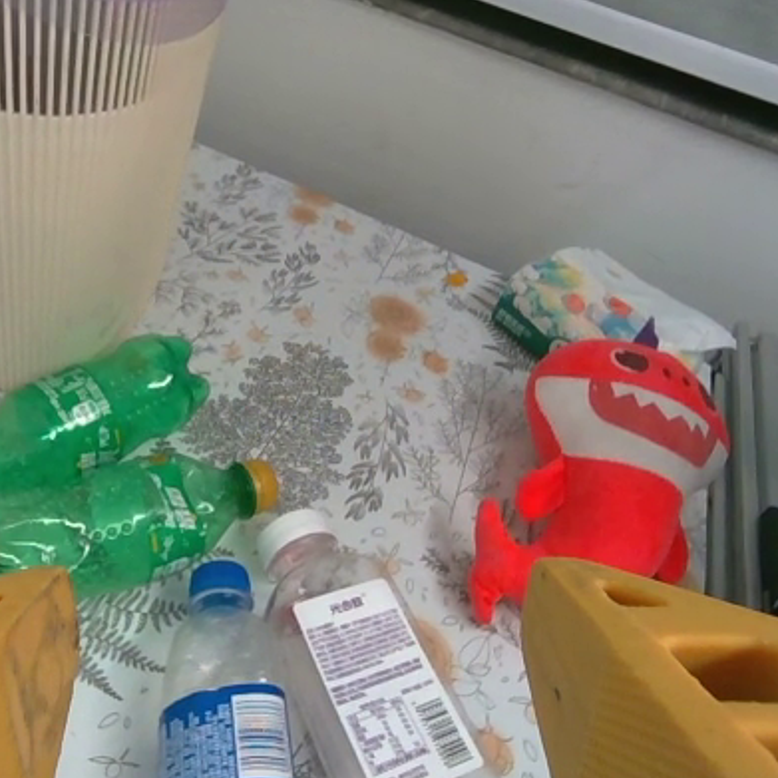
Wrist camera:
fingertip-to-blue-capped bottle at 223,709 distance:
25.3 cm
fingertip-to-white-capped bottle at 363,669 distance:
28.9 cm
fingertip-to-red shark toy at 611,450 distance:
40.1 cm
